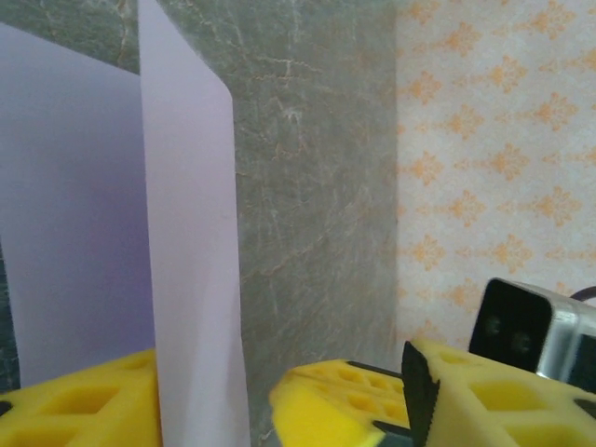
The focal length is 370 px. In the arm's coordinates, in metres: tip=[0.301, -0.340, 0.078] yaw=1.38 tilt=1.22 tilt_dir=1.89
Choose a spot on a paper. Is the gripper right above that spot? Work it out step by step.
Paper: at (73, 202)
Where the gripper would land: (122, 335)
Error right in the picture ≈ -0.016 m
Error up in the picture ≈ 0.043 m
Picture right, in the arm's axes = (cos(yaw), sin(yaw)) = (cos(1.38), sin(1.38)) = (0.190, 0.982)
Picture up, in the arm's axes = (-sin(yaw), cos(yaw)) = (-0.982, 0.190)
Move = error right × picture right + error up × picture up = -0.016 × (0.190, 0.982) + 0.043 × (-0.982, 0.190) = (-0.045, -0.008) m
Goal = tip + move = (0.301, -0.340) + (-0.045, -0.008) = (0.256, -0.348) m
Length of the move = √((-0.045)² + (-0.008)²) = 0.046 m
Lined up (within 0.02 m)? 0.046 ≥ 0.02, so no
